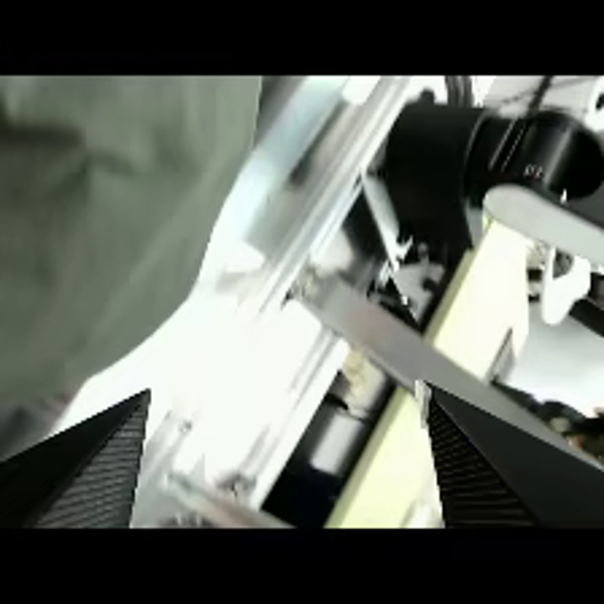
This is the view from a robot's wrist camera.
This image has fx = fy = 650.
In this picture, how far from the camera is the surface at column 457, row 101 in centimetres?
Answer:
67.1 centimeters
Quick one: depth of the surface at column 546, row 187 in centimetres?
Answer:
49.5 centimeters
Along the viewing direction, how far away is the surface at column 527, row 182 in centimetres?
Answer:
49.2 centimeters
